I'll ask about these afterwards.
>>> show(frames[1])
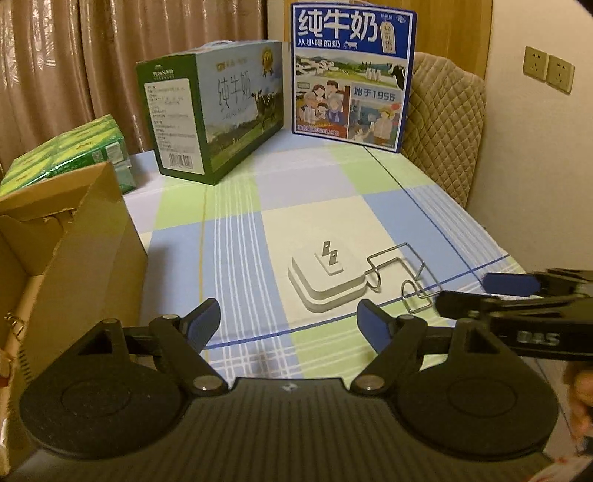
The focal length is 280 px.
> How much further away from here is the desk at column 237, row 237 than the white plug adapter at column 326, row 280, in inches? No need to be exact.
About 3 in.
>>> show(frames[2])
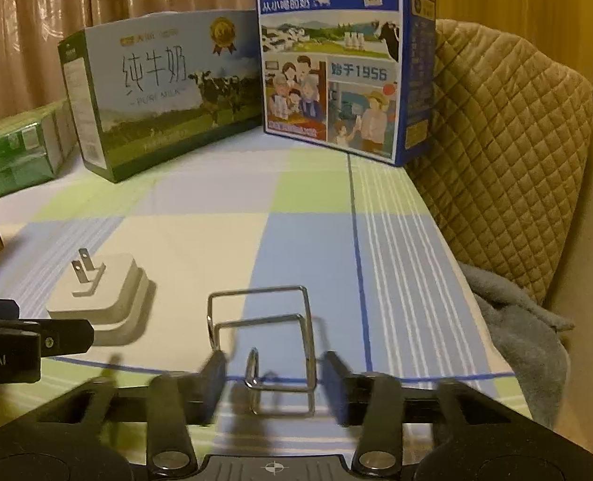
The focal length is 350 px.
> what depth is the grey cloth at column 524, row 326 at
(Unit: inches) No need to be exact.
About 19 in.
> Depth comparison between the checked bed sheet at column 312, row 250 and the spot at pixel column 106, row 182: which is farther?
The spot at pixel column 106, row 182.
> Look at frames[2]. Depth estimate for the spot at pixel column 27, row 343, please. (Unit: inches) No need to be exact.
About 4 in.
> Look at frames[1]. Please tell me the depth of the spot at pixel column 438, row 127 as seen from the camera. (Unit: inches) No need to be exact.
About 24 in.
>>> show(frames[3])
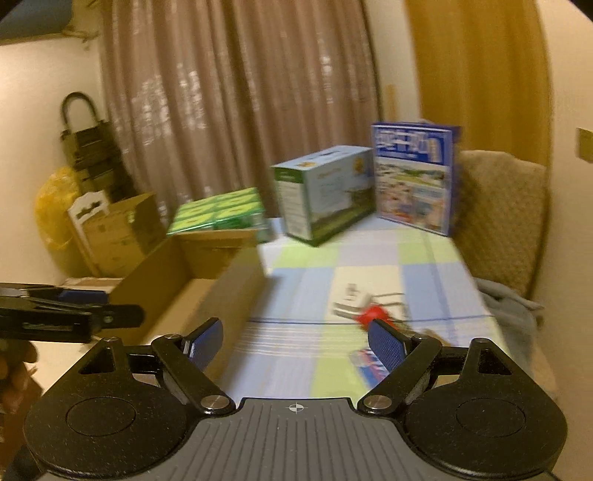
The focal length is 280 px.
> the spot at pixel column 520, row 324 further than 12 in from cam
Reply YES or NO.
YES.
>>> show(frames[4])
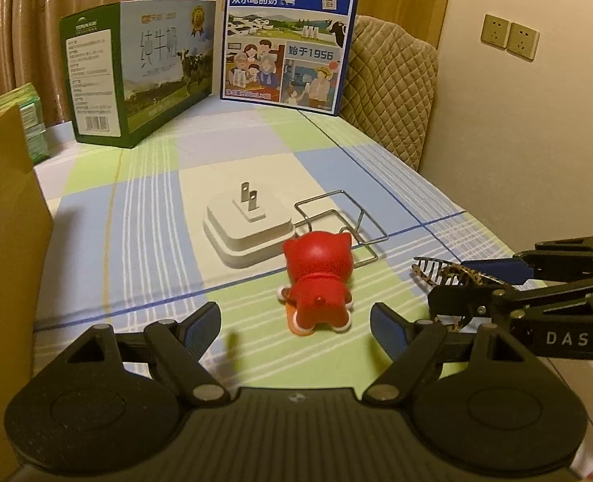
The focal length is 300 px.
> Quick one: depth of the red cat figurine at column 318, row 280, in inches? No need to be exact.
About 7 in.
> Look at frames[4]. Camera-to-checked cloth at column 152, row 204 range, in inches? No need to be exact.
About 11 in.
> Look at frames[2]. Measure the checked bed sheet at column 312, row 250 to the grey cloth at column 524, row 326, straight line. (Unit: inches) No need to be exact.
About 17 in.
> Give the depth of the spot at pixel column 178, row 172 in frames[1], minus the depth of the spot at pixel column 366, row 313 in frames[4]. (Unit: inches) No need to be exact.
8 in.
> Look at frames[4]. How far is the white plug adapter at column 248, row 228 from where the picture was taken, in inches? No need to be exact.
About 9 in.
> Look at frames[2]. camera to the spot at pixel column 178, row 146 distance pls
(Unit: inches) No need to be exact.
About 18 in.
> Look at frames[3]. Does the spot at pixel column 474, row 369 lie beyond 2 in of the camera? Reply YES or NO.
YES.
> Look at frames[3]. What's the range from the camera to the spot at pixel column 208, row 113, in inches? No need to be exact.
About 59 in.
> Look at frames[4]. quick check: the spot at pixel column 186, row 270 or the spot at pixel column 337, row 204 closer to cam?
The spot at pixel column 186, row 270.
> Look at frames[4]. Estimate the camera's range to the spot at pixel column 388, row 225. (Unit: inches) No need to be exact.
About 11 in.
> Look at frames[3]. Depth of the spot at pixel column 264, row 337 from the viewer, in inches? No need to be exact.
About 18 in.
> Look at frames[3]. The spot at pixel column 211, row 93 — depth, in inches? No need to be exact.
About 56 in.
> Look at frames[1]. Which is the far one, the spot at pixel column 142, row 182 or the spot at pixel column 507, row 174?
The spot at pixel column 507, row 174.
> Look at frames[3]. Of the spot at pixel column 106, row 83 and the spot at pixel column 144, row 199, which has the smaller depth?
The spot at pixel column 144, row 199.
